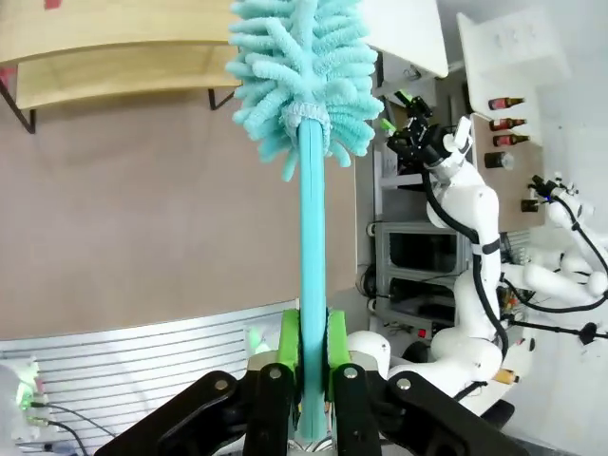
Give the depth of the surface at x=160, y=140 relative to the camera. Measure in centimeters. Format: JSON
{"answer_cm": 64.4}
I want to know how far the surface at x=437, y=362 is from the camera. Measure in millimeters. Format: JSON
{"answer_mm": 807}
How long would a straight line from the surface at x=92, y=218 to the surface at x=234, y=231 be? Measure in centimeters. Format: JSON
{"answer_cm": 31.0}
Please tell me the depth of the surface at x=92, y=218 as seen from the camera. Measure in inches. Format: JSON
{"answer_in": 22.7}
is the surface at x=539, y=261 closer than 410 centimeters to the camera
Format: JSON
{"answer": true}
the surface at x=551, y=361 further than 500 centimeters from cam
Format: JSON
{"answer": false}
